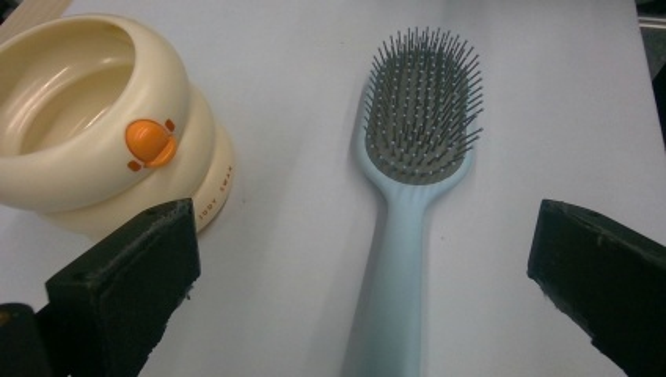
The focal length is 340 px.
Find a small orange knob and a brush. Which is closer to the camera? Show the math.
Small orange knob: pixel (148, 137), depth ≈ 13.7 cm
Brush: pixel (417, 135), depth ≈ 19.8 cm
Comparison: 13.7 < 19.8
Closer: small orange knob
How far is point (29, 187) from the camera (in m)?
0.130
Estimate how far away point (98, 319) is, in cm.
5.3
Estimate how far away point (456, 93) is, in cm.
20.4
